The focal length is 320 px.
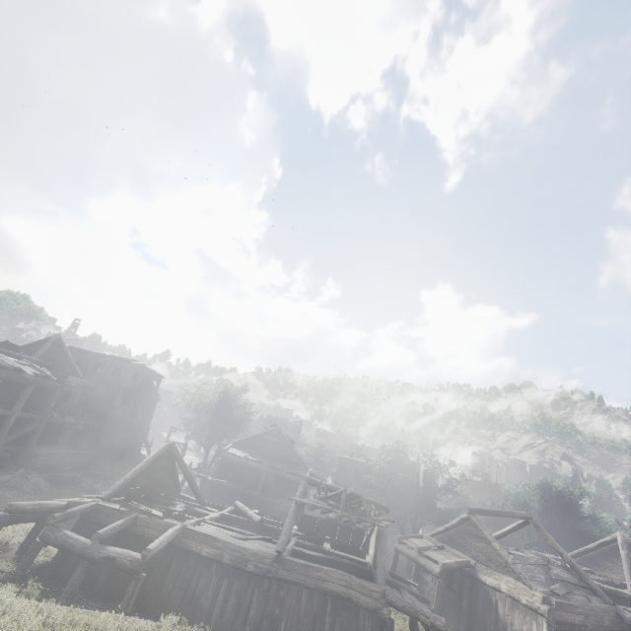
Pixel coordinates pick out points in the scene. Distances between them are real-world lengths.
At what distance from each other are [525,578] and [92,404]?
37420 mm

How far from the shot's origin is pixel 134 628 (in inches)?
281

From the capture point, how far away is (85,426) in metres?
27.0

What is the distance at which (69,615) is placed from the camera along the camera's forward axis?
22.0ft

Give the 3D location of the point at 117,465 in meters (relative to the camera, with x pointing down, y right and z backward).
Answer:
(14.30, -18.80, -30.00)

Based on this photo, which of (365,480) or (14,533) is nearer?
(14,533)

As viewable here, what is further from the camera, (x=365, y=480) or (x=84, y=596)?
(x=365, y=480)

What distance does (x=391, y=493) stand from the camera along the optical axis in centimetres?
3397

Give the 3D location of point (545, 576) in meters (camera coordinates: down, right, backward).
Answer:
(14.14, 12.48, -17.11)

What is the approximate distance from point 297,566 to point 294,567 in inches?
5.2

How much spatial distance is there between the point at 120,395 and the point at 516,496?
46.3 meters

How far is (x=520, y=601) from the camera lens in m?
16.2

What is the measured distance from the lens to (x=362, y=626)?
40.8 ft

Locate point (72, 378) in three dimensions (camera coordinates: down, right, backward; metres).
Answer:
(5.43, -21.09, -27.38)

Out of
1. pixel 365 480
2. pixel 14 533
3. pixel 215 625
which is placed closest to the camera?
pixel 215 625

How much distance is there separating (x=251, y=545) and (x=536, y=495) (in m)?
33.2

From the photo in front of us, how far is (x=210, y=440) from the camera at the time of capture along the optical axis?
4322 centimetres

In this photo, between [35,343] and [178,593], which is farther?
[35,343]

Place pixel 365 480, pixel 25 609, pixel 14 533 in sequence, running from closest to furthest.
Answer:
pixel 25 609
pixel 14 533
pixel 365 480

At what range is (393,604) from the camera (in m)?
12.6

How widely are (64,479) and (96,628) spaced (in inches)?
856

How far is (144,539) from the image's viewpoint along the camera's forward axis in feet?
46.6

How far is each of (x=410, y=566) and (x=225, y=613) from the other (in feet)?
85.2
